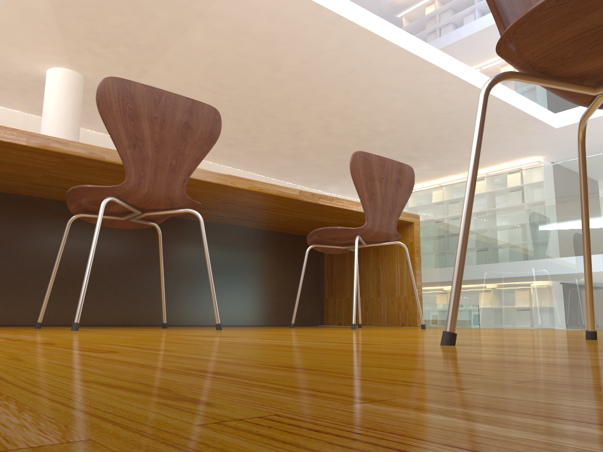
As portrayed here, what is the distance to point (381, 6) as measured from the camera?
39.2 ft

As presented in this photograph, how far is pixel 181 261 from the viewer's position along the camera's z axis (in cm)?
271

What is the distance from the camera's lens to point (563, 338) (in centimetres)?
93

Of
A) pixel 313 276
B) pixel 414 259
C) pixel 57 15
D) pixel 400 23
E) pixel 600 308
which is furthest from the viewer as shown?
pixel 400 23

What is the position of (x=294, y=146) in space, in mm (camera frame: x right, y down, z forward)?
(-122, -1327, 8687)

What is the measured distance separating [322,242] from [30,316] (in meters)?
1.28

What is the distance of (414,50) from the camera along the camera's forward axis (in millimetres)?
5842

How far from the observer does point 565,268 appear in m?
2.36

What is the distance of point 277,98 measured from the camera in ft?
23.2

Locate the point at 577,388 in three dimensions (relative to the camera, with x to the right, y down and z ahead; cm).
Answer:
(11, 7, 22)

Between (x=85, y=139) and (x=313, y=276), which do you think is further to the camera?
(x=85, y=139)

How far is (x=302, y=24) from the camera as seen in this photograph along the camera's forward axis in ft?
17.8

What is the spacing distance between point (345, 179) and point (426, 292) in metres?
7.50

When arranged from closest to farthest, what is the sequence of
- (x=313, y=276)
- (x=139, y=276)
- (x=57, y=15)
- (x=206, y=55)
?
1. (x=139, y=276)
2. (x=313, y=276)
3. (x=57, y=15)
4. (x=206, y=55)

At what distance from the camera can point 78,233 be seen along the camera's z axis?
239 cm

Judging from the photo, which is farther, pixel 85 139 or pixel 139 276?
pixel 85 139

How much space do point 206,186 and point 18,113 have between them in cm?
667

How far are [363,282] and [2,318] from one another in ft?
6.04

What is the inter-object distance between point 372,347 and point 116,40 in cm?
599

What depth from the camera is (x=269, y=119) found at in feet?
25.3

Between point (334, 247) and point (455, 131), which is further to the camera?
point (455, 131)

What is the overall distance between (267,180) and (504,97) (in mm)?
4839

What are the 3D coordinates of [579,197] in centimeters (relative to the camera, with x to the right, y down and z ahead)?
(125, -13, 235)
